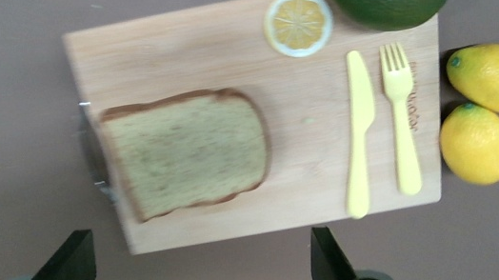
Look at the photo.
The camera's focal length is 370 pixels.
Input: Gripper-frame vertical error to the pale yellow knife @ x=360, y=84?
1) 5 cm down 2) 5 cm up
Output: 2)
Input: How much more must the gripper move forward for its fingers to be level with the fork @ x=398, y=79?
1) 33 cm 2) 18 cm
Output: 2)
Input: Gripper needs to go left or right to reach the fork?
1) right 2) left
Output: 1)
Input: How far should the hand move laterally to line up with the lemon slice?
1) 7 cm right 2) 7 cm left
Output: 1)
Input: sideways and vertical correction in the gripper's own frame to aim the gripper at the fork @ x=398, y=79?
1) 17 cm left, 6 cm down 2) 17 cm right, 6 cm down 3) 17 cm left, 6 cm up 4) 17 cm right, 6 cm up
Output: 4)
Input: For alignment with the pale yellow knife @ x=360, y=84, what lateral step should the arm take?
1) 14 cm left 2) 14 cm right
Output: 2)
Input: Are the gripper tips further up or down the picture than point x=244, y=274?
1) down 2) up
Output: 2)
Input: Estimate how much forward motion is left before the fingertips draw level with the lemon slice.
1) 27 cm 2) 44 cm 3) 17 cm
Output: 3)
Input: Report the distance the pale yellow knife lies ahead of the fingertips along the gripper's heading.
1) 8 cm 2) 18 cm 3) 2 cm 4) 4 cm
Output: 2)
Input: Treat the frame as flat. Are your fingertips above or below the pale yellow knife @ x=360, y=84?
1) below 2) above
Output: 1)
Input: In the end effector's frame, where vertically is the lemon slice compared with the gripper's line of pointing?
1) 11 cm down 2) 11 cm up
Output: 2)
